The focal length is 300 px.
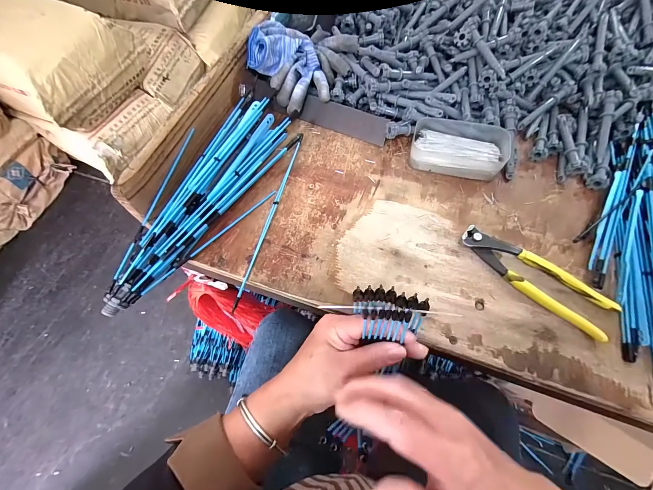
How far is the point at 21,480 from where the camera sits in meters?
1.00

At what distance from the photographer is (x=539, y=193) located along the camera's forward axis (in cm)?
38.5

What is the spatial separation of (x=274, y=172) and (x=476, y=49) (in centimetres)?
34.3

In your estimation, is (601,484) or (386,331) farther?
(601,484)

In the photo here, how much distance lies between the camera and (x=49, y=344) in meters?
1.17

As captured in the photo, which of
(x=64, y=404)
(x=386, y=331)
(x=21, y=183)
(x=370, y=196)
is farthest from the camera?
(x=21, y=183)

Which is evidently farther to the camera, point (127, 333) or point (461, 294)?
point (127, 333)

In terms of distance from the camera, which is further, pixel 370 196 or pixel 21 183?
pixel 21 183

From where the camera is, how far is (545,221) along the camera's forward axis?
36.6cm

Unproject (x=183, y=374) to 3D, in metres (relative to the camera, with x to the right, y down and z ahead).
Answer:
(-0.515, 0.468, 1.079)

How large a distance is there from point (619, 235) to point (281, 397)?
411 mm

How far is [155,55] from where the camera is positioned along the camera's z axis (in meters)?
1.43

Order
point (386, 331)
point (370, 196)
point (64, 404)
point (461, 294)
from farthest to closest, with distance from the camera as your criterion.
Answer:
point (64, 404), point (370, 196), point (461, 294), point (386, 331)

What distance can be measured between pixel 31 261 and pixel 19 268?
0.07m

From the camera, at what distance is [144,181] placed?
32.7cm

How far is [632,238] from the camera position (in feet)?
1.11

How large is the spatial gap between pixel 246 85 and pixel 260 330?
377 millimetres

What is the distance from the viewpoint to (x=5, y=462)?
1.00 meters

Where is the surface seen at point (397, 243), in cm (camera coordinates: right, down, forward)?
(8.6, -0.1, 36.1)

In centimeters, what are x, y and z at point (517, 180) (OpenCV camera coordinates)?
(25.6, -8.7, 40.0)

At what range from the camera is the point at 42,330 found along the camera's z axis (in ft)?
3.94

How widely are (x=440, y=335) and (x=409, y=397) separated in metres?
0.13

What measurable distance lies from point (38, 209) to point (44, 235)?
0.490 ft
